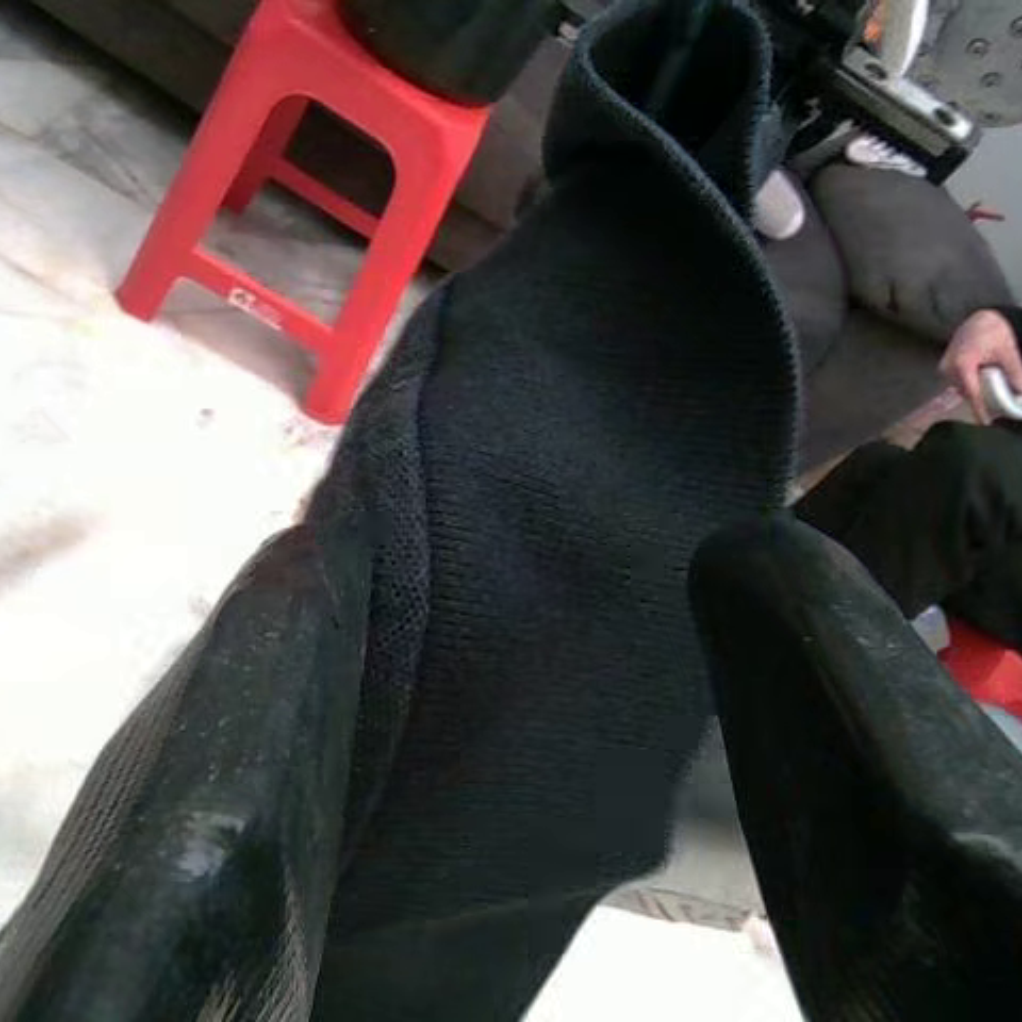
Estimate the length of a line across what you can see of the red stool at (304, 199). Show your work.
Physical span ≈ 30.4 cm
Opposite edges: (192, 145), (421, 257)
Span in pixels = √((421 − 192)² + (257 − 145)²) = 255 px
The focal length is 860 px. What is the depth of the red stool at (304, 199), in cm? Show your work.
Depth = focal length × physical span / span in pixels = 860 × 30.4 / 255 = 102.5 cm
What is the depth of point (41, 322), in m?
1.048
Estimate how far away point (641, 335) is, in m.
0.121
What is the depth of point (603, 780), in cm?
11.5
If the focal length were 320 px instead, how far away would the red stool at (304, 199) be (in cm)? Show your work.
Depth = focal length × physical span / span in pixels = 320 × 30.4 / 255 = 38.1 cm
